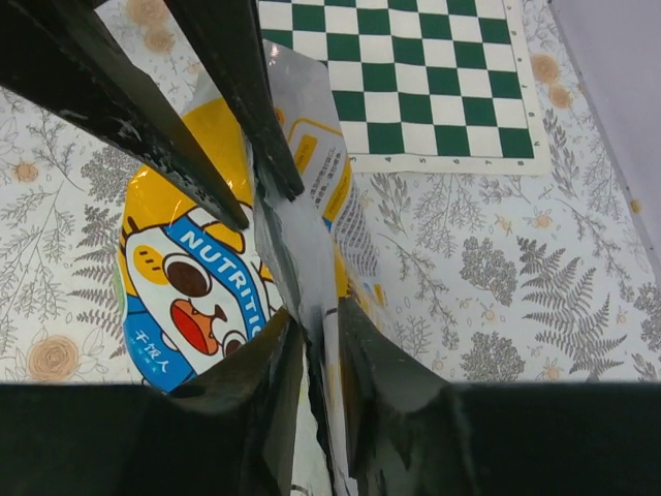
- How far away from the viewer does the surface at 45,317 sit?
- Around 37.1 cm.
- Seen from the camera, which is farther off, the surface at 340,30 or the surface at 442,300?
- The farther one is the surface at 340,30.
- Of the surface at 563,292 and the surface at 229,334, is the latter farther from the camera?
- No
